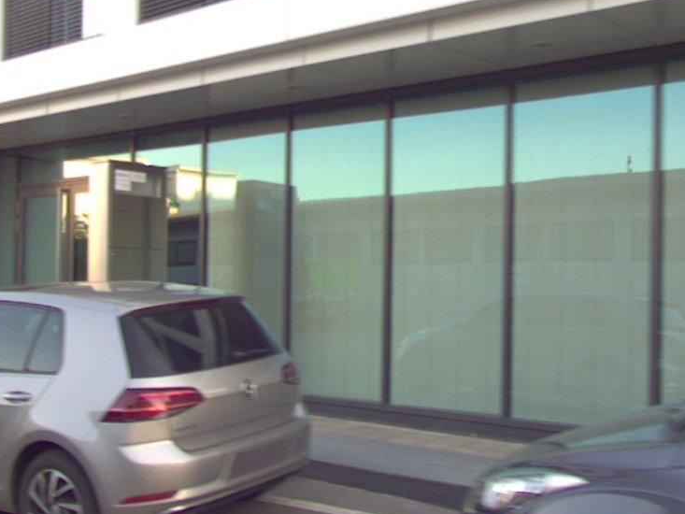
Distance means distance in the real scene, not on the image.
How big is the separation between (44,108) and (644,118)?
263 inches

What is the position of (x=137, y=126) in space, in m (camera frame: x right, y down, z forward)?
(-2.56, -1.58, 11.57)

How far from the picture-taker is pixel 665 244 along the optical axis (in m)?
7.60

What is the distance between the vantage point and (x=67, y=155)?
45.8 feet

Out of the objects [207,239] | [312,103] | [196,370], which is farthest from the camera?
[207,239]

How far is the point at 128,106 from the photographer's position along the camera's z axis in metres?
10.2

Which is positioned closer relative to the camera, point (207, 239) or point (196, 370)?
point (196, 370)

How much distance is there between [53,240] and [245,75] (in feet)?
23.5

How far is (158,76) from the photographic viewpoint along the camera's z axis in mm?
9550

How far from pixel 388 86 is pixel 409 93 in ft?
0.74

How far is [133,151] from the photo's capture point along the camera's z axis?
1163 centimetres

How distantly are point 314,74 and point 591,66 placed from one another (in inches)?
96.2

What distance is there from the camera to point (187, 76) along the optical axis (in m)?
9.24

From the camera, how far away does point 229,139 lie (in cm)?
1221

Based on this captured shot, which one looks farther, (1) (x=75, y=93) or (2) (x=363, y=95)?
(1) (x=75, y=93)

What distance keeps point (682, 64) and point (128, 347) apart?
18.2ft

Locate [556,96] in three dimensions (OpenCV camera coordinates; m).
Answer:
(2.08, -1.52, 9.29)

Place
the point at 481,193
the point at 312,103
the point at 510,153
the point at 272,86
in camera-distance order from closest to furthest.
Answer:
the point at 510,153 → the point at 272,86 → the point at 312,103 → the point at 481,193

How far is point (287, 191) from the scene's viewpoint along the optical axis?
10.0m

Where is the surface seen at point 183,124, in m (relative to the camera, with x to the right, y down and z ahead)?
(-1.91, -1.54, 11.12)

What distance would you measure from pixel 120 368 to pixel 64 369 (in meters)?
0.34

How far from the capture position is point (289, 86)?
9220 mm

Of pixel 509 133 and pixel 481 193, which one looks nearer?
pixel 509 133
